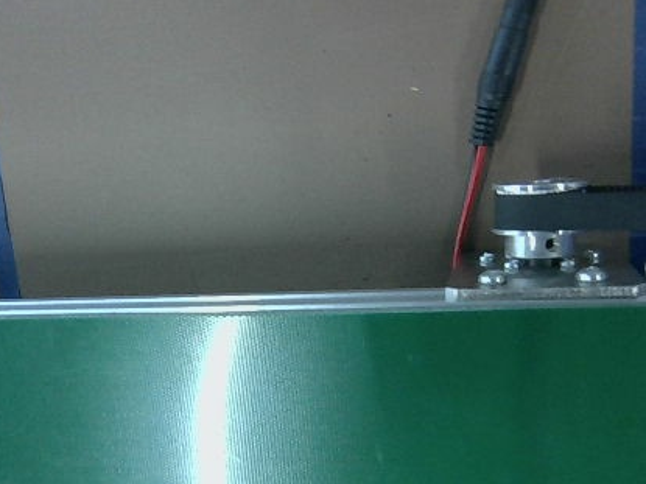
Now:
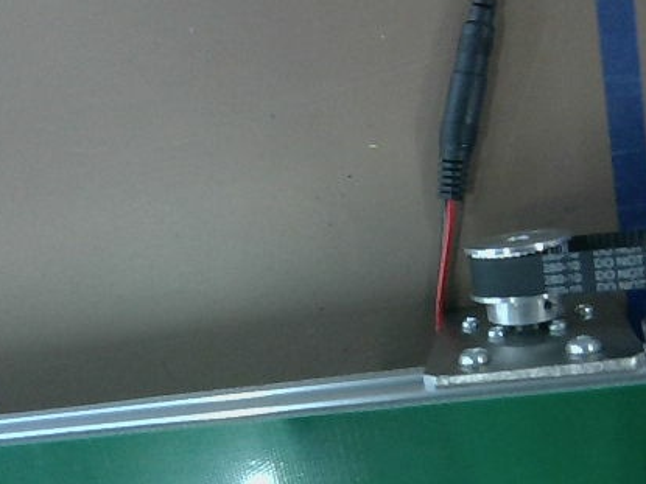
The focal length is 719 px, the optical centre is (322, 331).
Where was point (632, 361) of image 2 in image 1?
[634, 290]
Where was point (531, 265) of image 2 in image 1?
[551, 203]
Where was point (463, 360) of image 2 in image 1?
[482, 279]
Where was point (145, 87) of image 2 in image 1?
[207, 11]
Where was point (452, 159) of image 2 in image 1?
[487, 107]
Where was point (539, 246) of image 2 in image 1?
[561, 186]
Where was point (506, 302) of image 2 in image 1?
[524, 236]
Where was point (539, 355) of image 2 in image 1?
[550, 284]
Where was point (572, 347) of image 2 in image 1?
[581, 276]
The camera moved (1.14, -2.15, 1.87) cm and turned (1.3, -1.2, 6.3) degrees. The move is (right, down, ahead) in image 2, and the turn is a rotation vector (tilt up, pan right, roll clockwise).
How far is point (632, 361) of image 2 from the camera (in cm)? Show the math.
In image 1: (634, 290)
Lens distortion: small
Without the rotation = (634, 290) rotated by (-1.3, 1.2, -6.3) degrees = (646, 271)
Disparity in y = 271 − 361 = -90 px
Pixels from centre = 271 − 331 = -60 px
Depth = (focal length × move down − pixels from centre × move ahead) / disparity = (719 × (-2.15) − (-60) × 1.87) / (-90) = (-1545.85 − (-112.2)) / (-90) = -1433.65 / (-90) = 15.9 cm
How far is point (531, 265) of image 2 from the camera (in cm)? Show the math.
In image 1: (551, 203)
Lens distortion: small
Without the rotation = (551, 203) rotated by (-1.3, 1.2, -6.3) degrees = (552, 194)
Disparity in y = 194 − 265 = -71 px
Pixels from centre = 194 − 331 = -137 px
Depth = (focal length × move down − pixels from centre × move ahead) / disparity = (719 × (-2.15) − (-137) × 1.87) / (-71) = (-1545.85 − (-256.19)) / (-71) = -1289.66 / (-71) = 18.2 cm
